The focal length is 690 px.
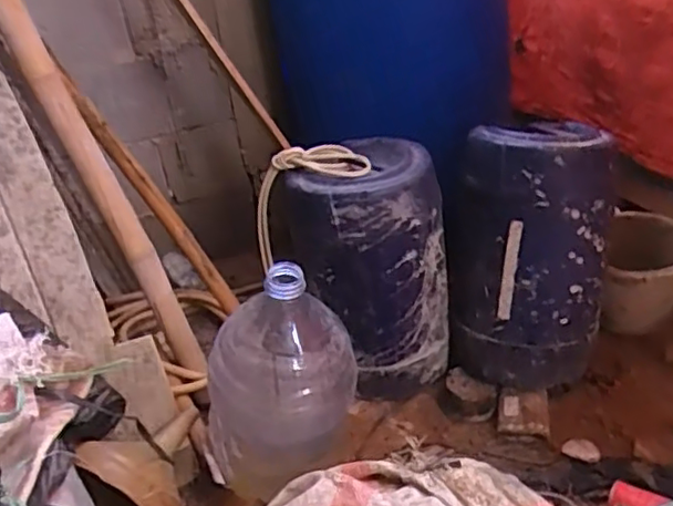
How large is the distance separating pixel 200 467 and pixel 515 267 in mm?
713

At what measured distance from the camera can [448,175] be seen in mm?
1332

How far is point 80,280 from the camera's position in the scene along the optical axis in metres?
1.308

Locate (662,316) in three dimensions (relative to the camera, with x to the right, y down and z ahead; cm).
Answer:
(74.7, 14.4, 153.1)

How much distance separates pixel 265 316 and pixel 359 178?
0.353 metres

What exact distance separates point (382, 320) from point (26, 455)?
27.25 inches

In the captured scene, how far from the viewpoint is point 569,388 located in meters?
1.454

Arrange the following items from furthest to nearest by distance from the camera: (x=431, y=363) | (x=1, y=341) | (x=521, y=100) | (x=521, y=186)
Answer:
(x=521, y=100)
(x=431, y=363)
(x=521, y=186)
(x=1, y=341)

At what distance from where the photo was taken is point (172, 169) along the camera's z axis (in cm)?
205.4

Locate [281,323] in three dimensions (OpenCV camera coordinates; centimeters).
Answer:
(-8.4, 10.9, 106.7)

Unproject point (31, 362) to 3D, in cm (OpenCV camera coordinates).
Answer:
(-40.1, 14.4, 92.6)

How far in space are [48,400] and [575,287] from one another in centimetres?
93.8

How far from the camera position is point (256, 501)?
1.235 meters

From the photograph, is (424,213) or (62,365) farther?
(424,213)

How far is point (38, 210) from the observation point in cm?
127.7

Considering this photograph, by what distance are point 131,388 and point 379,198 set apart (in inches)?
23.07

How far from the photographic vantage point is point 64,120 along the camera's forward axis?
4.353 feet

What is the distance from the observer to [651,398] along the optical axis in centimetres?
139.3

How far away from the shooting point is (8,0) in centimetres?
117.2

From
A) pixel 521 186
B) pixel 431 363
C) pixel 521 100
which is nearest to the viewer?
pixel 521 186

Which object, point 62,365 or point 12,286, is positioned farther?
point 12,286

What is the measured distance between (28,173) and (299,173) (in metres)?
0.506

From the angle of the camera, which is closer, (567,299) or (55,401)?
(55,401)
